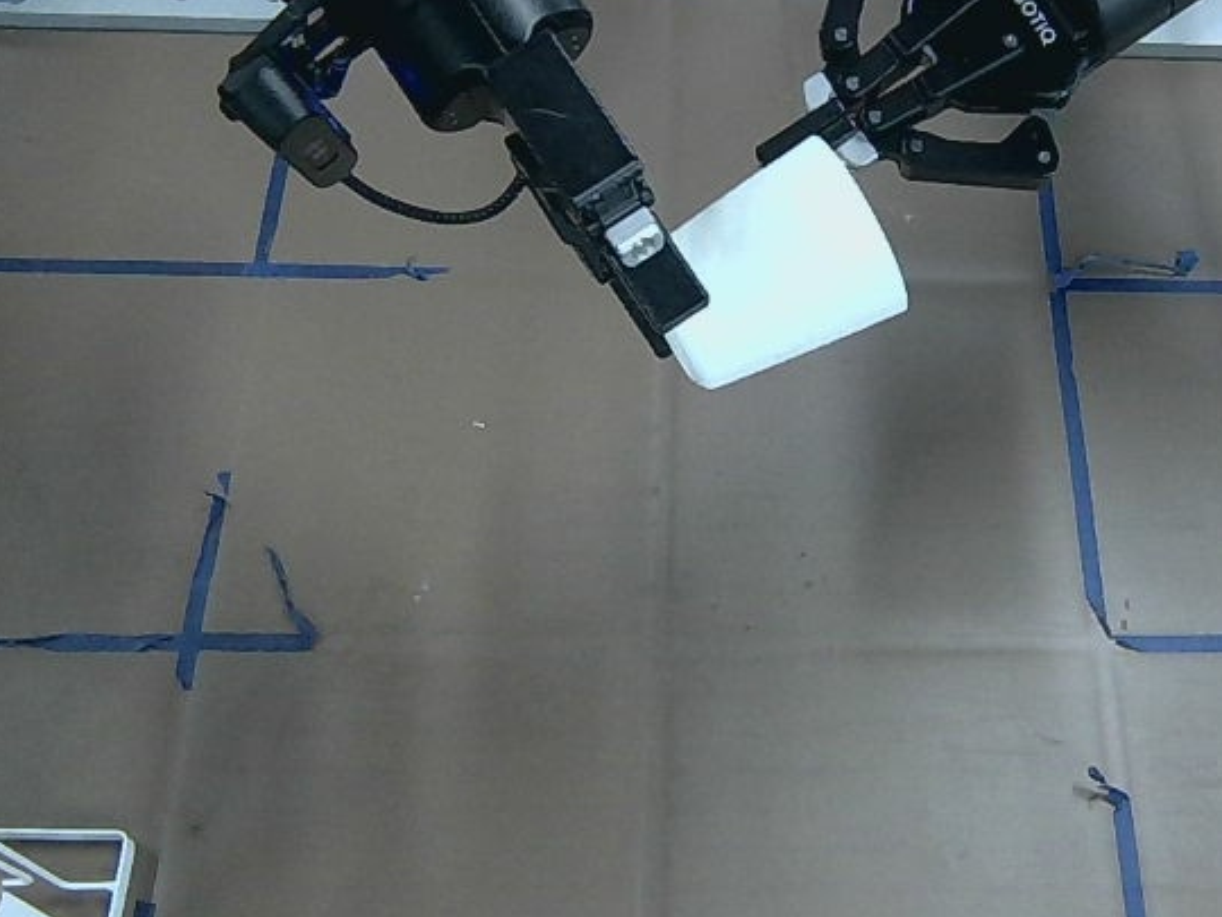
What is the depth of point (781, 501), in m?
0.899
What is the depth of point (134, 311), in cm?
94.3
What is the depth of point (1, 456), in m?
0.895
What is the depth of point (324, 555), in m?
0.868
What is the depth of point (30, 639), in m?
0.835
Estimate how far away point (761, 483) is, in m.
0.903
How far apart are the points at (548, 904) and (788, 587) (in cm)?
21.0
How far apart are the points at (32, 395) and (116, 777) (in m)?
0.242
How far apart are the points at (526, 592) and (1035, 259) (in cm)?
37.9
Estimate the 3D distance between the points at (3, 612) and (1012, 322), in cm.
59.4
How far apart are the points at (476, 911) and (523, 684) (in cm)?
11.8
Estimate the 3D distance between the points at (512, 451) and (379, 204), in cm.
19.3
